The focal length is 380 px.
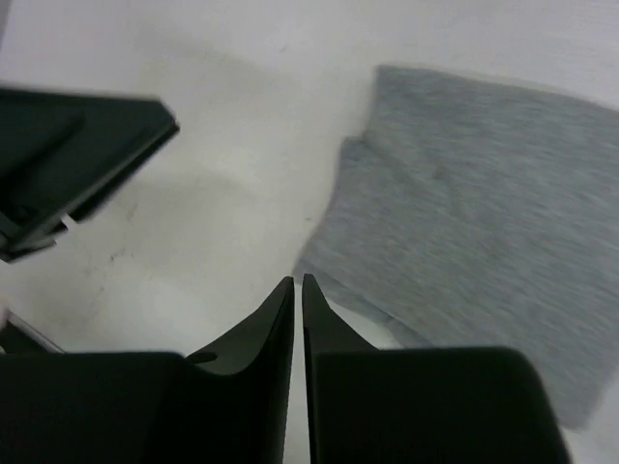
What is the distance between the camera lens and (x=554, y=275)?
0.223 metres

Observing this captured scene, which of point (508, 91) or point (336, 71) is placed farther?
point (336, 71)

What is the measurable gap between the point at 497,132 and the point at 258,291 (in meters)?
0.203

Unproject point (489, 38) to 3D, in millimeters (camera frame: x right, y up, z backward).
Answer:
(114, 126, -241)

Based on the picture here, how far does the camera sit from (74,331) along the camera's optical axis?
1.261 feet

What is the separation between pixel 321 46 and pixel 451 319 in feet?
0.714

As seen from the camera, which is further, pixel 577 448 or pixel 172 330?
pixel 172 330

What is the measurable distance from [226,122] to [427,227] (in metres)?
0.186

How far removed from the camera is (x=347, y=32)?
10.98 inches

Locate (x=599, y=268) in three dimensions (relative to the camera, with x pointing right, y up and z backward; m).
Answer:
(0.164, -0.019, -0.215)

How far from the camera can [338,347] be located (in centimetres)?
8.0

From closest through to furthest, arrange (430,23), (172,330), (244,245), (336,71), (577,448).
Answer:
(577,448), (430,23), (336,71), (244,245), (172,330)

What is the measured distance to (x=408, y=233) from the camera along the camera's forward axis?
25.7 cm

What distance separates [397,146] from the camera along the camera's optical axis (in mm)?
262

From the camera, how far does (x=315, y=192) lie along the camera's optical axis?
285 mm

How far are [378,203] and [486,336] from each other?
4.34 inches

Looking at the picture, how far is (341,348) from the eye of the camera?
79 millimetres

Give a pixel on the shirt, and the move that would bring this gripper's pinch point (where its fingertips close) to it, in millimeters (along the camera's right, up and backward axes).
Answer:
[484,222], offset (114, 27, -90)
